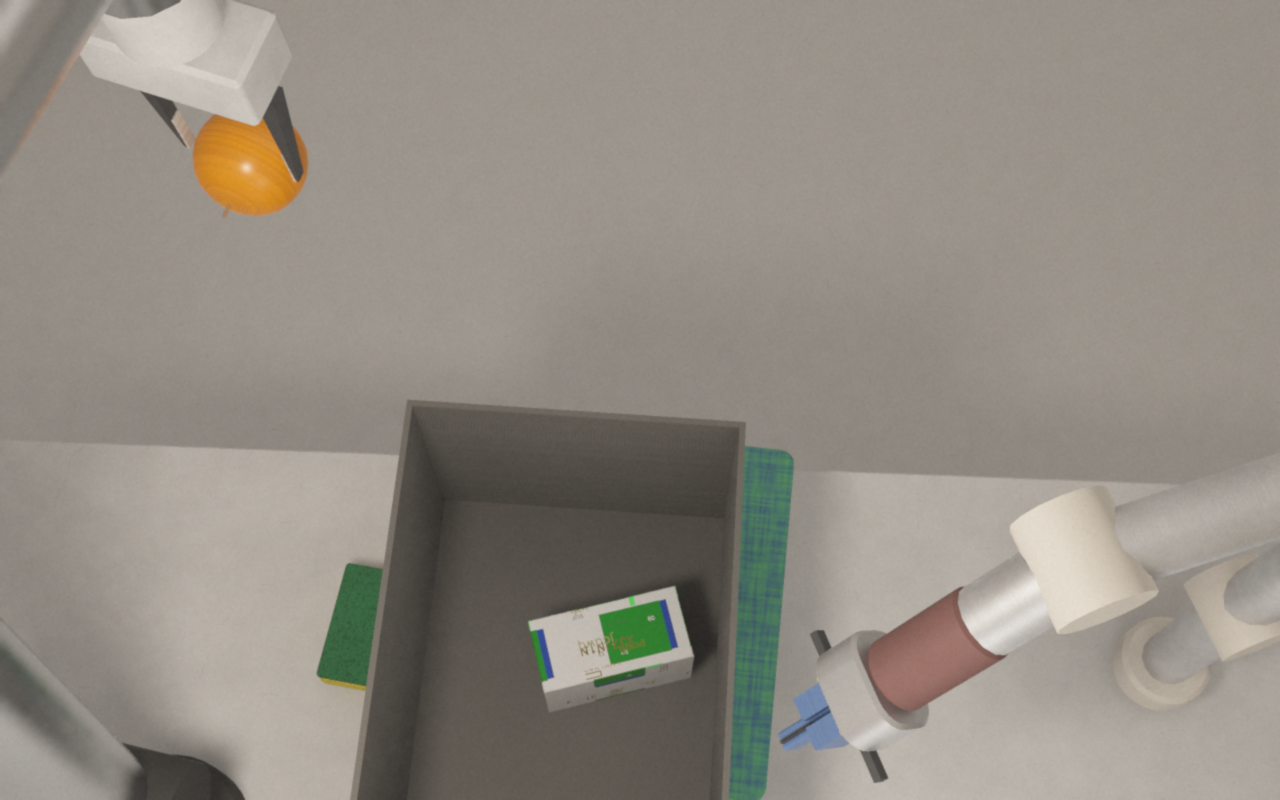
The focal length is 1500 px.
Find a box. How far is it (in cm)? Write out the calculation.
Position in the image: (612, 648)
Opposite edges: (538, 666), (686, 630)
Size in pixels = sqrt((686 - 538)^2 + (666 - 630)^2) = 152 px
Actual size: about 12.4 cm
Depth = focal length * actual size / size in pixels = 1500 * 12.4 / 152 = 122.4 cm
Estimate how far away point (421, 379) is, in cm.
214.6
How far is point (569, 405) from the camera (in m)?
2.13
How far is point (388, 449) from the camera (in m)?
2.10
